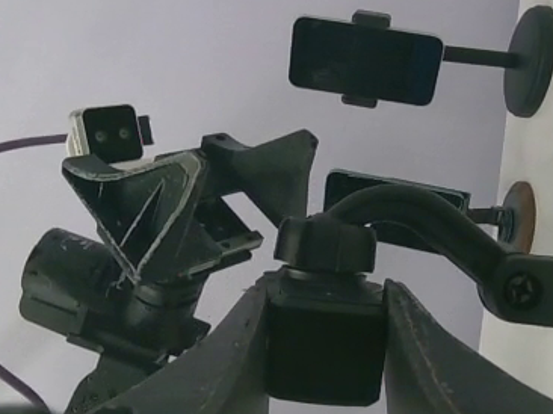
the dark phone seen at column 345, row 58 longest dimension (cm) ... 14.3
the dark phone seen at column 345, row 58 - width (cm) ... 6.7
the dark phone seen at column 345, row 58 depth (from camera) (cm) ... 57.0
